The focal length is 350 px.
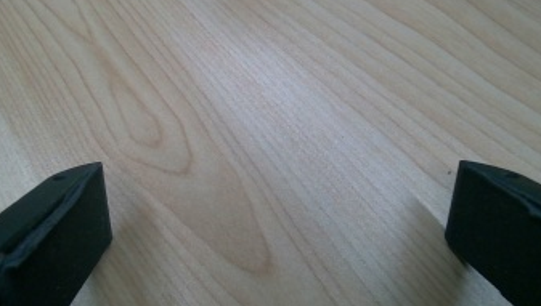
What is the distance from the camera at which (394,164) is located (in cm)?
10.3

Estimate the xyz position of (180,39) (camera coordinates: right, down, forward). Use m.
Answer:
(-0.031, -0.039, 0.118)

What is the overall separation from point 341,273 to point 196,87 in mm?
69

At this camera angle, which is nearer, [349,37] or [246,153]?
[246,153]

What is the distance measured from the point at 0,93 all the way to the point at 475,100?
0.151 meters

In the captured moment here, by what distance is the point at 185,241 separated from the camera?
8.9 cm

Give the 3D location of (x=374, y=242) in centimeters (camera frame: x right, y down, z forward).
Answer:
(2.7, 2.3, 9.3)

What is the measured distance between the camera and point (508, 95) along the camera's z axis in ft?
0.386

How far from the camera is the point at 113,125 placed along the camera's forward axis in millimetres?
101

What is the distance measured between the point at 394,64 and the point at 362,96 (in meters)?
0.018

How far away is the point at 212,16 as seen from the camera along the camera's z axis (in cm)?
12.3

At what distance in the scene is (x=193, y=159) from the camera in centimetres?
9.9

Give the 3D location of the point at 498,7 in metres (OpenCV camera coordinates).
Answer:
(0.085, -0.055, 0.136)

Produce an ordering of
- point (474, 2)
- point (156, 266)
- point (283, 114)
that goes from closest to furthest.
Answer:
point (156, 266), point (283, 114), point (474, 2)

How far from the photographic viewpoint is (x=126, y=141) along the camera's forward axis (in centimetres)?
9.9

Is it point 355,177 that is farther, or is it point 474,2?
point 474,2

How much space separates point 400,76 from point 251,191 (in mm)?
64

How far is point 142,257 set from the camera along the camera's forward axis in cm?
8.6

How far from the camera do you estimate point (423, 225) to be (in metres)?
0.096

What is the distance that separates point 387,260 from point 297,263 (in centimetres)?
2.3

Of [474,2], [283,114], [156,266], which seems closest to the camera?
[156,266]

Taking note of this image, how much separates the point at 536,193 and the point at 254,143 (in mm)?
65
